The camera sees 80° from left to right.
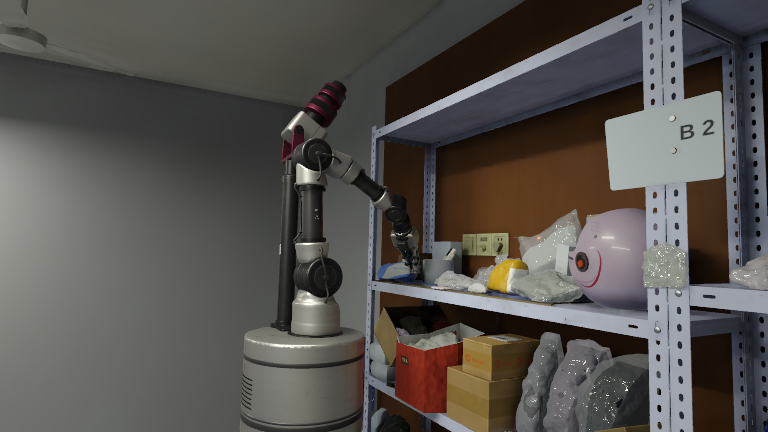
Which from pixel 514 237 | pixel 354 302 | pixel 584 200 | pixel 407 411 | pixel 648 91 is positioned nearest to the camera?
pixel 648 91

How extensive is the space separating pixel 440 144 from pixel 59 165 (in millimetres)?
2538

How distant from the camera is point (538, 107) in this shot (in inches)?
59.99

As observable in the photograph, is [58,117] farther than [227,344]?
No

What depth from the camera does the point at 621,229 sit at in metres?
0.996

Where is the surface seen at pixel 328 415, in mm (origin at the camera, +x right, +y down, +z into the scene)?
(-141, 508, 1168)

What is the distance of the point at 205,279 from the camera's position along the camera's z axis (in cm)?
335.4

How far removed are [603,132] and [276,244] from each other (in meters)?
2.762

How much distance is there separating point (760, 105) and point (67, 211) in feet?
11.455

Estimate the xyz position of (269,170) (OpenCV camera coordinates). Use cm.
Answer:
(-90.7, -36.0, 363.0)

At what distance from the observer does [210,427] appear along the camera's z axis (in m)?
3.312

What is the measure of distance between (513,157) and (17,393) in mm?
3208

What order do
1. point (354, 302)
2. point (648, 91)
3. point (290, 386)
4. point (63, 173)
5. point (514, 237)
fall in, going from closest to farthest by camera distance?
point (648, 91) < point (290, 386) < point (514, 237) < point (354, 302) < point (63, 173)

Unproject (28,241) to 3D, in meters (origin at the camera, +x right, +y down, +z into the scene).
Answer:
(-2.224, 0.160, 2.868)

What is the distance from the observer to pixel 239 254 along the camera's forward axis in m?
3.481

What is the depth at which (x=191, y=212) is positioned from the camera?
333.5cm

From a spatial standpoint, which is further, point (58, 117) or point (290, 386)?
point (58, 117)

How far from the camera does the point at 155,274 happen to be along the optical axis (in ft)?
10.494

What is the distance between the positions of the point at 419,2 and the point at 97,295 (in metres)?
2.708

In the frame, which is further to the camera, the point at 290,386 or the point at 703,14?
the point at 290,386

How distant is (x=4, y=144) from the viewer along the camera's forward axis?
2.838m

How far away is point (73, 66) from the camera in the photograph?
303.7 cm

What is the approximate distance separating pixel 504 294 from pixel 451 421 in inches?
16.12
